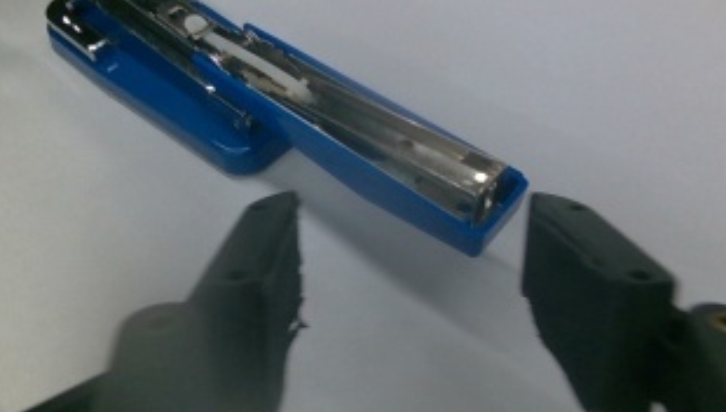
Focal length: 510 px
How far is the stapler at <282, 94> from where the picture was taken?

6.1 inches.

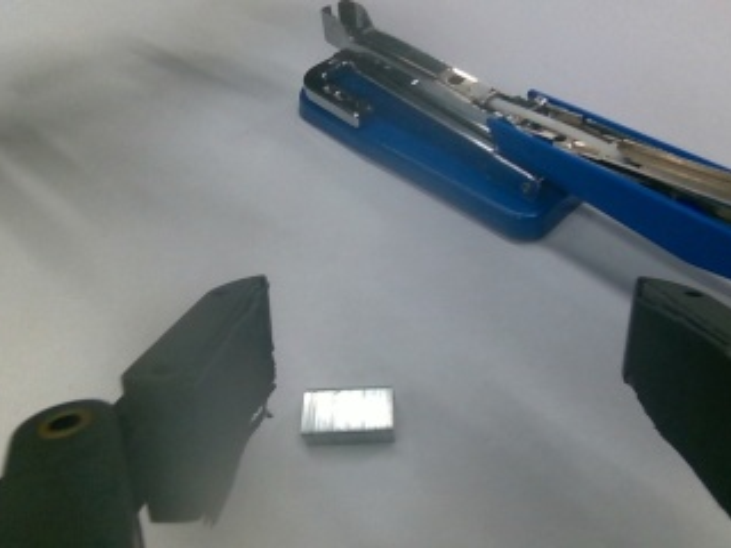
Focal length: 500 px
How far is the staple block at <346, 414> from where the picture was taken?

5.2 inches.

